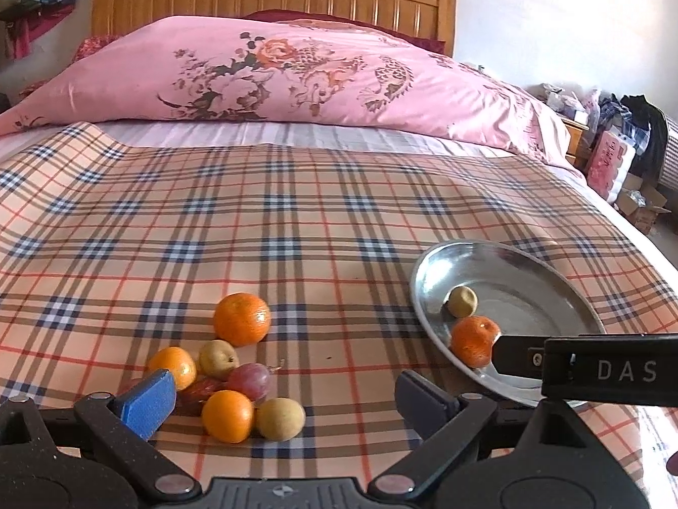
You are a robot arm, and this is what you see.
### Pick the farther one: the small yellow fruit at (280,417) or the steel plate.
steel plate

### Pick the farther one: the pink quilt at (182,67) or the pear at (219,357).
pink quilt

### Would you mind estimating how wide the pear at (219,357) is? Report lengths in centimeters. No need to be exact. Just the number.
3

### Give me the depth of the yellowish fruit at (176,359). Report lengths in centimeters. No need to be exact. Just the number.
24

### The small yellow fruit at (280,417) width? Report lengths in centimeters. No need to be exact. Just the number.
3

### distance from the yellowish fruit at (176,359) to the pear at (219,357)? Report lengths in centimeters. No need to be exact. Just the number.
3

